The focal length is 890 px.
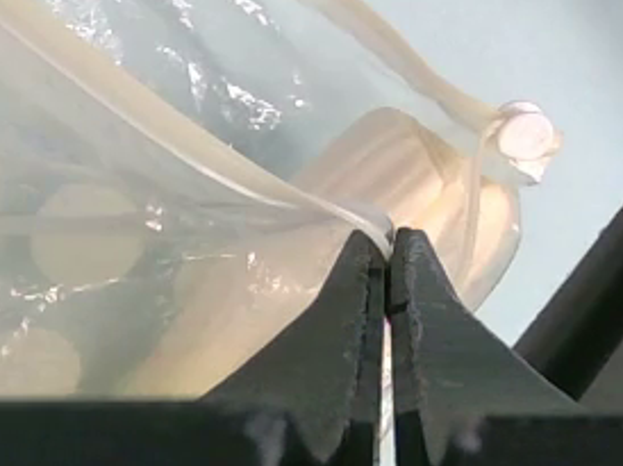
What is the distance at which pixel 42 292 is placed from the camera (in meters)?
0.279

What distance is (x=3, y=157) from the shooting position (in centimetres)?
27.3

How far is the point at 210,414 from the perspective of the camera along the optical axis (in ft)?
0.119

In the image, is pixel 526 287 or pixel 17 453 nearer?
pixel 17 453

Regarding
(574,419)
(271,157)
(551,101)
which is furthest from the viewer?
(551,101)

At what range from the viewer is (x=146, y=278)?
0.283 meters

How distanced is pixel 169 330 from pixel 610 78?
214mm

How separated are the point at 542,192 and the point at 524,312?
4.9cm

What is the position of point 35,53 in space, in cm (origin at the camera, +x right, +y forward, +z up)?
(-8.2, 26.8, 5.4)

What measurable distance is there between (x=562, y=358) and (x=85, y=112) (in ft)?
0.724

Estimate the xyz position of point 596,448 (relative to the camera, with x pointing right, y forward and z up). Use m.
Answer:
(0.011, 0.034, -0.008)

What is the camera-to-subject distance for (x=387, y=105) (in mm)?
313

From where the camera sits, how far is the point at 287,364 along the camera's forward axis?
9.2 cm

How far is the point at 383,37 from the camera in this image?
30.9 centimetres

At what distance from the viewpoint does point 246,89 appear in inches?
11.72

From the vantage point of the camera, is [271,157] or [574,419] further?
[271,157]

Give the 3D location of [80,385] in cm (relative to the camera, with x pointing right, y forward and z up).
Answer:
(-6.8, 27.9, -4.5)

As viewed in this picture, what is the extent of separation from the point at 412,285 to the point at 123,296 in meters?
0.181

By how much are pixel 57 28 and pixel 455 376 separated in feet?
0.725

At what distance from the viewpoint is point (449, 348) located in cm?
9.5

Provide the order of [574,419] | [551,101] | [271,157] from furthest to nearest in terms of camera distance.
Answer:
[551,101], [271,157], [574,419]

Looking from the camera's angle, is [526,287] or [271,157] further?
[526,287]
